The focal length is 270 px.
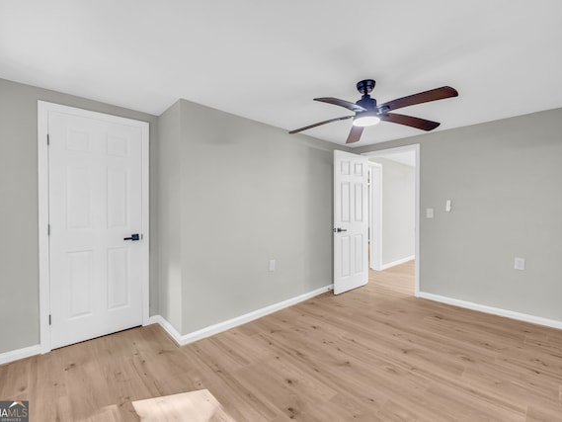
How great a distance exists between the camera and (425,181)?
375cm

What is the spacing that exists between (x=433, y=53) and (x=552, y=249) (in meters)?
2.62

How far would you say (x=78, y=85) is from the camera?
224cm

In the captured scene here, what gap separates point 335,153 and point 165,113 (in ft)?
7.52

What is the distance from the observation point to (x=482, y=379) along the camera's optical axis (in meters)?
1.98

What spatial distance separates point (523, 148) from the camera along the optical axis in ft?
9.84

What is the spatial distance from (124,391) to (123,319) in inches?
40.8

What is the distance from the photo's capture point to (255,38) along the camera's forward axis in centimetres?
163

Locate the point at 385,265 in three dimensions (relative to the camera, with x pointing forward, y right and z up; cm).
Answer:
(555, 218, -113)

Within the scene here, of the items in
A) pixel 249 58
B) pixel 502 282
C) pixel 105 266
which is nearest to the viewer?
pixel 249 58

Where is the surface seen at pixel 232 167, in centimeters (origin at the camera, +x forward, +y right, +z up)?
(291, -53, 48)

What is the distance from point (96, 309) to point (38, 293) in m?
0.49

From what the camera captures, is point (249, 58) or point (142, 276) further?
point (142, 276)

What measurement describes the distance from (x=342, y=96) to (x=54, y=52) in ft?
7.14

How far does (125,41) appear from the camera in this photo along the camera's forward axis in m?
1.65

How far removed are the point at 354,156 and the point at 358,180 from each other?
385 millimetres

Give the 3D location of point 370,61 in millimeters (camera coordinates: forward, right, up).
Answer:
(1873, 631, 1048)

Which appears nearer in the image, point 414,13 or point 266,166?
point 414,13

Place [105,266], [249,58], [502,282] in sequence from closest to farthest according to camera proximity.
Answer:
1. [249,58]
2. [105,266]
3. [502,282]

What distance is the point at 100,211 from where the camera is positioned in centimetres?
260

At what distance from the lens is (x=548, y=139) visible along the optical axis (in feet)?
9.35

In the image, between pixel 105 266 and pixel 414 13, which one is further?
pixel 105 266

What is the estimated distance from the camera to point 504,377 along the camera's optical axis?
2015 mm
